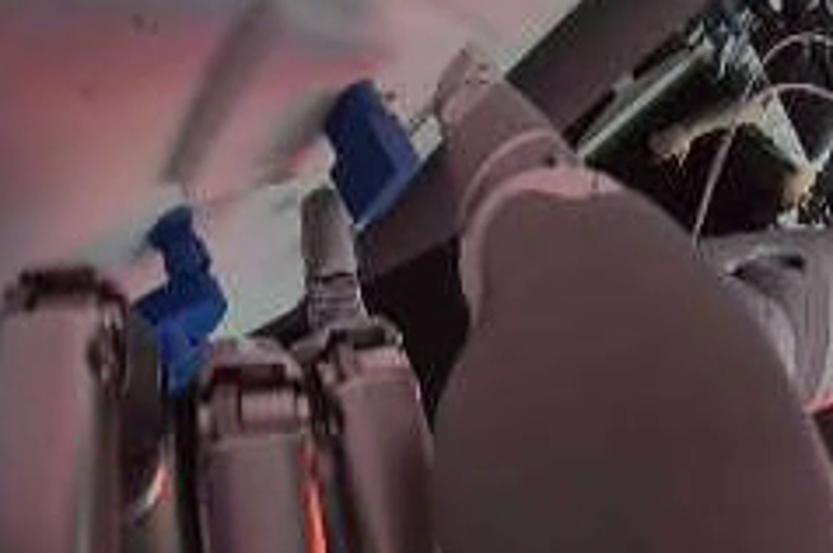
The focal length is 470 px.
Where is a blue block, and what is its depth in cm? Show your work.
Location: (376, 162)
Edges: (340, 99), (392, 202)
Size in pixels = √((392 − 340)² + (202 − 99)²) = 115 px
Actual size ≈ 2.9 cm
Depth = focal length × actual size / size in pixels = 470 × 2.9 / 115 = 11.9 cm
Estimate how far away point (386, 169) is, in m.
0.119
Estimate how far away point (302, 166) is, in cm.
14.4
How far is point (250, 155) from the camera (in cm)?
11.6
